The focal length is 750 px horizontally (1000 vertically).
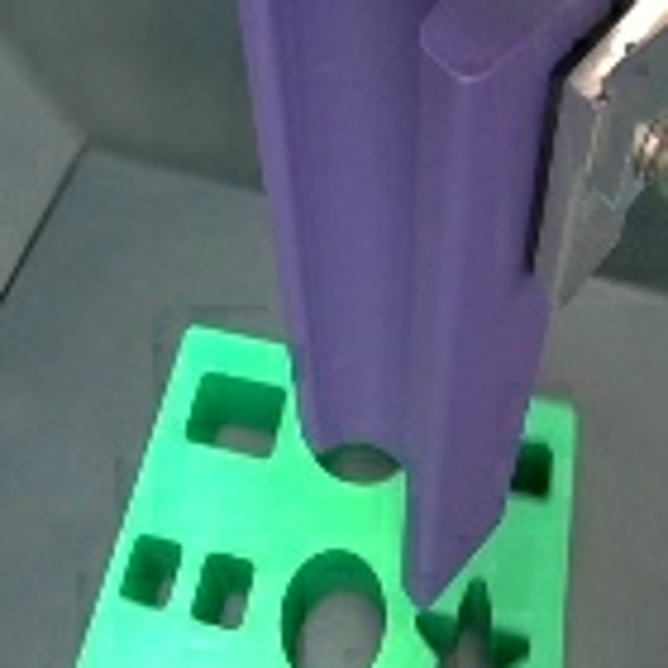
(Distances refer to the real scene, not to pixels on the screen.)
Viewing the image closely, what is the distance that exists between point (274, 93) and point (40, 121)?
0.477m

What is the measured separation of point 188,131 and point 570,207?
1.531 ft

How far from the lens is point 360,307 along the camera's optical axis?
0.641ft

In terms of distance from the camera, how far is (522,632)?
361mm

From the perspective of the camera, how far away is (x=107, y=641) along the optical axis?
0.384 m

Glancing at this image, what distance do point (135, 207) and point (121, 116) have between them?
2.14 inches

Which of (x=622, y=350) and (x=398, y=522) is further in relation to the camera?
(x=622, y=350)

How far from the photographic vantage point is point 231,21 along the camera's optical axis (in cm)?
49.1

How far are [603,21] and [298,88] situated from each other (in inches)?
2.64

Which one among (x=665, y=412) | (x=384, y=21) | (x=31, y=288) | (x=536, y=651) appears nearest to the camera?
(x=384, y=21)

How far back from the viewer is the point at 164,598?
0.432m

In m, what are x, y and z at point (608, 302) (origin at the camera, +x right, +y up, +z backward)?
(0.185, 0.016, -0.488)

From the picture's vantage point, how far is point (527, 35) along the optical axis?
10.4 centimetres

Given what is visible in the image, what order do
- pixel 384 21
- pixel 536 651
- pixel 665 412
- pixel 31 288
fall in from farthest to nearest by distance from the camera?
pixel 31 288
pixel 665 412
pixel 536 651
pixel 384 21

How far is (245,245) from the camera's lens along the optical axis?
540mm

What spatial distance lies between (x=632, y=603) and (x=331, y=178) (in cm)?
32.1

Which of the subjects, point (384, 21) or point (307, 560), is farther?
point (307, 560)

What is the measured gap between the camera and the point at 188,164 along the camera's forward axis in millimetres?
571

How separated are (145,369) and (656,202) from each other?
34.0cm

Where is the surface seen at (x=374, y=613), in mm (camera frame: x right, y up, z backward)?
(23, -115, -420)

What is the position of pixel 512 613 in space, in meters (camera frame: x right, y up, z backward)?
(0.088, -0.103, -0.366)

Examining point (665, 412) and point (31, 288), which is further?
point (31, 288)

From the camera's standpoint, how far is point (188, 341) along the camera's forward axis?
451 millimetres
